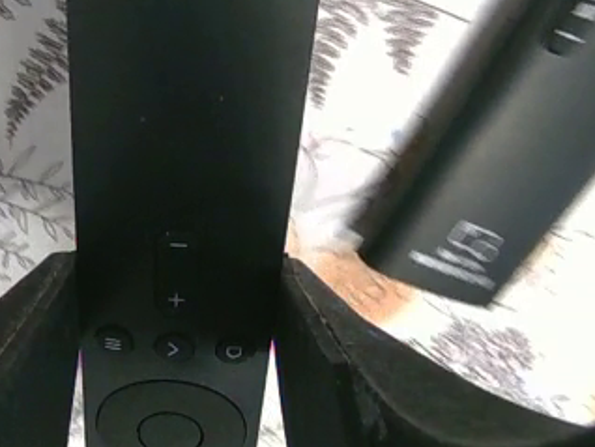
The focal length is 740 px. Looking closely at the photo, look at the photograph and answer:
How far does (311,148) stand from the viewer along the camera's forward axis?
0.17m

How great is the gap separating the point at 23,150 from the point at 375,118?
7.8cm

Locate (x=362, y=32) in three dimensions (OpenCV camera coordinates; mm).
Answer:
(13, -39, 153)

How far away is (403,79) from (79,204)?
2.98 inches

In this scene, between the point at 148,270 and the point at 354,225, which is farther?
the point at 354,225

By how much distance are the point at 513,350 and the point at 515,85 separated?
0.09m

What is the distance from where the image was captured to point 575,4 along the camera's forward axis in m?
0.14

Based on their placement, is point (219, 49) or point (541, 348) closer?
point (219, 49)

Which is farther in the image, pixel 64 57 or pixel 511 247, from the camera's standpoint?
pixel 511 247

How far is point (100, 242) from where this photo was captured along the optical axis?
129mm

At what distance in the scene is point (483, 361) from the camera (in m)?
0.22

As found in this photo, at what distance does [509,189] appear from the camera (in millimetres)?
166

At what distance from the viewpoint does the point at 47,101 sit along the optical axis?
0.15 meters

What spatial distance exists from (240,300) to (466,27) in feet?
0.24

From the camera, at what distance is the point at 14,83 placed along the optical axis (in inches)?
5.73

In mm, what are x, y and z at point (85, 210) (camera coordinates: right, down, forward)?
(-37, -2, 126)

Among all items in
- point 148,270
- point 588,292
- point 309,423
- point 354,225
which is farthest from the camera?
point 588,292

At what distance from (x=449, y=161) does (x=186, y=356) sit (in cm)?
6.8

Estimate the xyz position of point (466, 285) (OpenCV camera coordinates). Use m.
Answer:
(0.039, 0.014, 0.179)

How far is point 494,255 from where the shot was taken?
0.576ft

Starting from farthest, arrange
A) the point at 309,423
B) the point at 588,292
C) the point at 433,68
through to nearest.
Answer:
the point at 588,292, the point at 433,68, the point at 309,423

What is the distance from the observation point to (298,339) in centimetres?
11.8

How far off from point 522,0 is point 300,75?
58 mm
